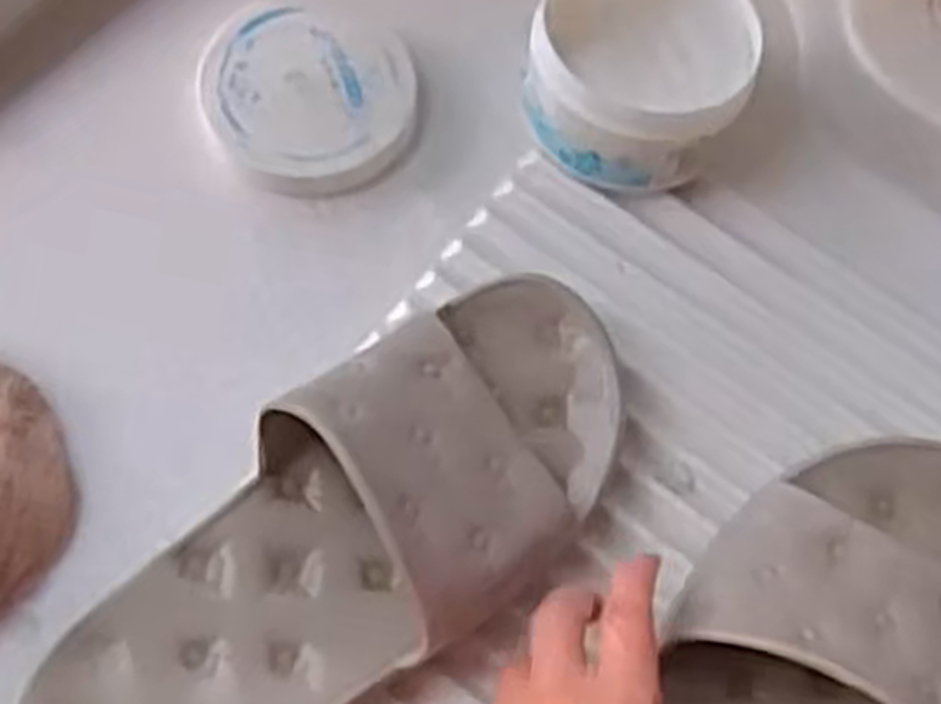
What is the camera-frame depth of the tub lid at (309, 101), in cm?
57.8
